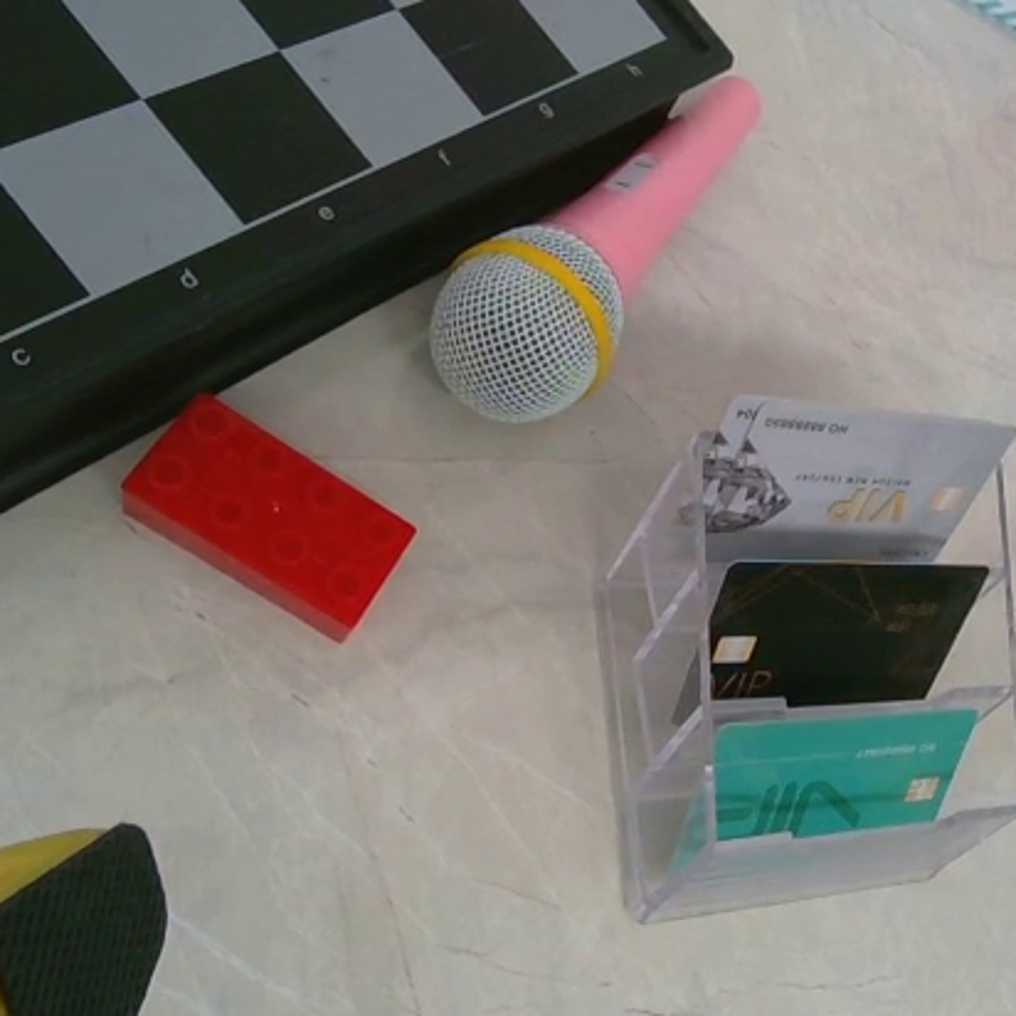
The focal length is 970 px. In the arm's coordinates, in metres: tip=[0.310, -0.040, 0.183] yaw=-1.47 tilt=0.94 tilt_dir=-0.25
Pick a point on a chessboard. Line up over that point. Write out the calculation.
Chessboard: pixel (154, 149)
Where the gripper would land: (333, 911)
Error right in the image ≈ -0.068 m
Error up in the image ≈ 0.168 m
Image right, in the arm's axes = (cos(yaw), sin(yaw)) = (cos(-1.47), sin(-1.47)) = (0.101, -0.995)
Image up, in the arm's axes = (-sin(yaw), cos(yaw)) = (0.995, 0.101)
Move = error right × image right + error up × image up = -0.068 × (0.101, -0.995) + 0.168 × (0.995, 0.101) = (0.160, 0.085) m
New position = tip + move = (0.310, -0.040) + (0.160, 0.085) = (0.470, 0.045) m
Length of the move = √(0.160² + 0.085²) = 0.181 m
Lined up before moving (within 0.02 m)? 0.181 ≥ 0.02, so no
